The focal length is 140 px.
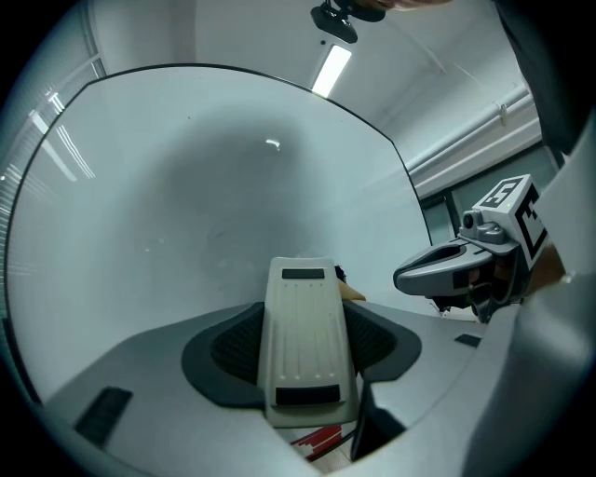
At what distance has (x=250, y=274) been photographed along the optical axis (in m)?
0.15

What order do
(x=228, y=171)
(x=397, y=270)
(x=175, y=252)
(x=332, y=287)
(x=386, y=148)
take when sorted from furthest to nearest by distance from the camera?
1. (x=386, y=148)
2. (x=228, y=171)
3. (x=397, y=270)
4. (x=175, y=252)
5. (x=332, y=287)

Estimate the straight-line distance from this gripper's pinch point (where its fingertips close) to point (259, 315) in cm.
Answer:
4.5

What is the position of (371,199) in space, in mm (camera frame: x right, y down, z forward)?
(174, -88, 310)

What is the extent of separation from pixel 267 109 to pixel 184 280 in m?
0.35

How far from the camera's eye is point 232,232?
0.514 ft

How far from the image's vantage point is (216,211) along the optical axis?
15.4 centimetres

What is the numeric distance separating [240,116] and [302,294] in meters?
0.31

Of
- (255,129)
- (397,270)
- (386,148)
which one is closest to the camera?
(397,270)

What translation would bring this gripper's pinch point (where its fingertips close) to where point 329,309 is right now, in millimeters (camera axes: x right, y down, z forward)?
(11, -7, -28)

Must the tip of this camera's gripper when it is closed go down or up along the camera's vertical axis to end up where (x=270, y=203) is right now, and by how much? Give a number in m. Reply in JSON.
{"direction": "up", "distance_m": 0.099}

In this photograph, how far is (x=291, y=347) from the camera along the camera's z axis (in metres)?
0.07

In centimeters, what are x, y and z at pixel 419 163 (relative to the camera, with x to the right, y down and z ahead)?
(136.6, -82.7, 119.1)

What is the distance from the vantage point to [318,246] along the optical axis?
0.677 feet

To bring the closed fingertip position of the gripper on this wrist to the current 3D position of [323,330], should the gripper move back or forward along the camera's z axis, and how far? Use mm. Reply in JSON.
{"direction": "back", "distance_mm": 36}

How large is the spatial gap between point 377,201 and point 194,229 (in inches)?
14.89

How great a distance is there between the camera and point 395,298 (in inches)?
10.37

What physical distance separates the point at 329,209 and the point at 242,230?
14.6 cm

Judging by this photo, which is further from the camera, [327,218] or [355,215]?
[355,215]

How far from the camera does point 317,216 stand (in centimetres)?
21.9

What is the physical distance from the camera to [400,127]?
147.8 centimetres

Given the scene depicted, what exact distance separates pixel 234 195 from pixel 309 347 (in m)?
0.18

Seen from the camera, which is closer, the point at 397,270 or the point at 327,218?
the point at 397,270

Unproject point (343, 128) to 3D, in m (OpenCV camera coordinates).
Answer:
(0.141, -0.345, 0.371)

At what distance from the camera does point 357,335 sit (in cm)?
6.8

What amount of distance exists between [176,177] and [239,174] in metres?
0.09

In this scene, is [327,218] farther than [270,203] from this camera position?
Yes
